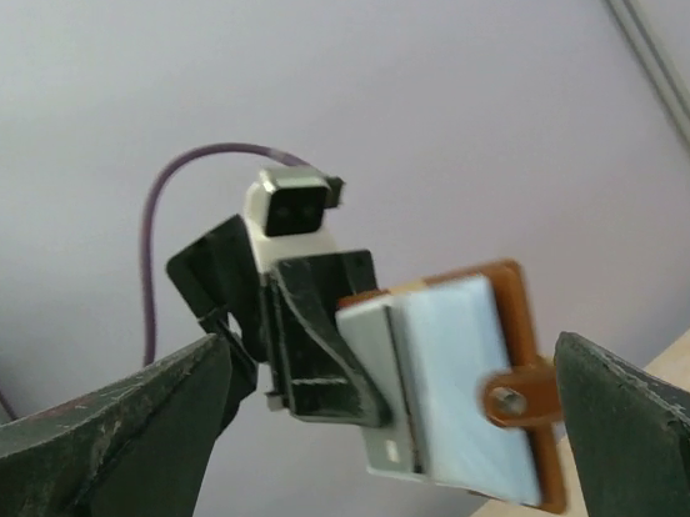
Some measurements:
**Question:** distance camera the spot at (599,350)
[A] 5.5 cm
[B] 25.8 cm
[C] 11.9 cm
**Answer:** C

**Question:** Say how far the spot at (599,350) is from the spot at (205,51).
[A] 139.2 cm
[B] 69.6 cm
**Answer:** B

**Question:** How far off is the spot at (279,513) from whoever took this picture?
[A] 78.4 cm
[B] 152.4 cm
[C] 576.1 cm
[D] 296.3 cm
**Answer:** A

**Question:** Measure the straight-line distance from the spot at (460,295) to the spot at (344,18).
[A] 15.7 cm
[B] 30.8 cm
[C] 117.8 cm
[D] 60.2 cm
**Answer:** D

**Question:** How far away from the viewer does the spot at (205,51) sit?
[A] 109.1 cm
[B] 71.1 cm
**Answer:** B

